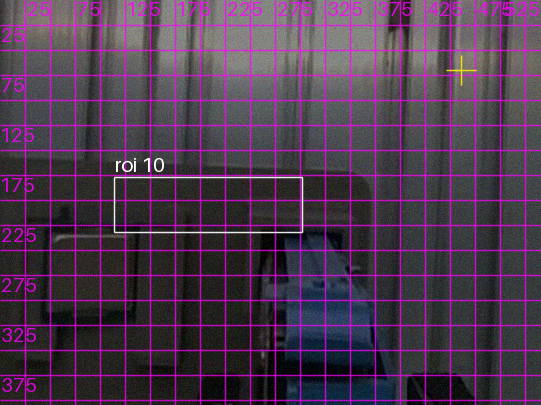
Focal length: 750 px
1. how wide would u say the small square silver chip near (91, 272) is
My estimate is 3.2 centimetres.
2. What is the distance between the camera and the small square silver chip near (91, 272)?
It's 28.3 centimetres away.
